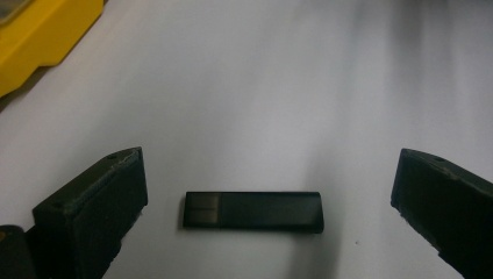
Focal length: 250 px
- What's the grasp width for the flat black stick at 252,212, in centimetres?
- Roughly 1.6cm
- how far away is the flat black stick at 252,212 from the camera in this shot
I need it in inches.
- Roughly 4.3in
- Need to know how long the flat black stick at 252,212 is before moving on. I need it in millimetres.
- Roughly 60mm
